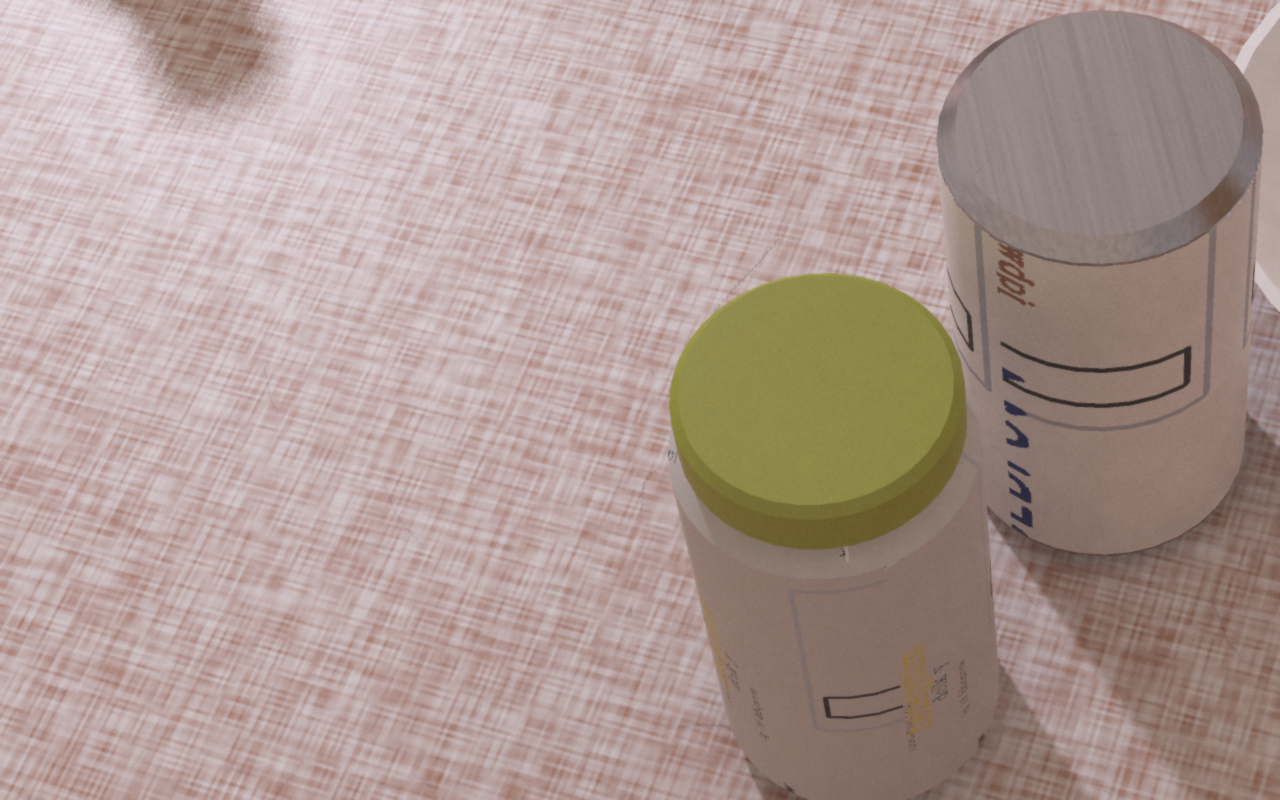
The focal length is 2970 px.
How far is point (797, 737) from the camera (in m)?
0.633
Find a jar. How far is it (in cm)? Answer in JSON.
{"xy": [838, 535], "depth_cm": 56.4}
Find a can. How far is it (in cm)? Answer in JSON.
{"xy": [1103, 274], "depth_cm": 59.3}
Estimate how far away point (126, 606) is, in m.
0.717
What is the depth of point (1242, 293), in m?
0.626
